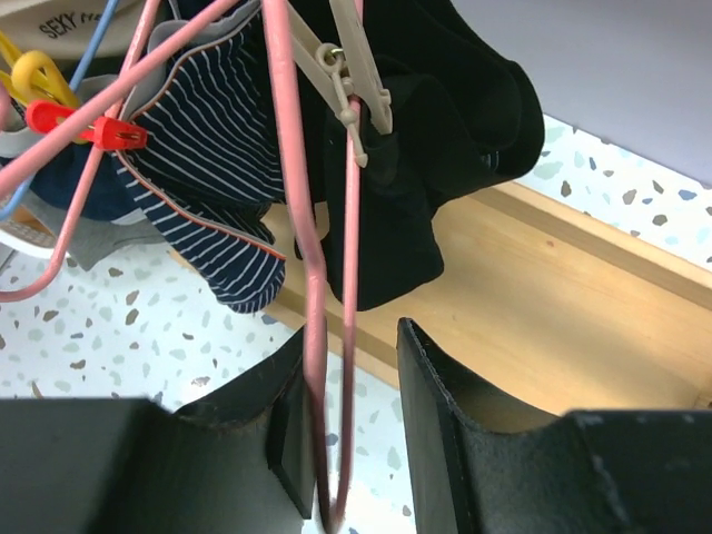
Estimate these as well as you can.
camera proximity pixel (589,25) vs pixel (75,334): pixel (589,25)
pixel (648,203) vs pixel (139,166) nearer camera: pixel (139,166)
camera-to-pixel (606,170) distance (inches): 19
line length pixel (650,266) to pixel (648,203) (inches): 4
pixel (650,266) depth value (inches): 17
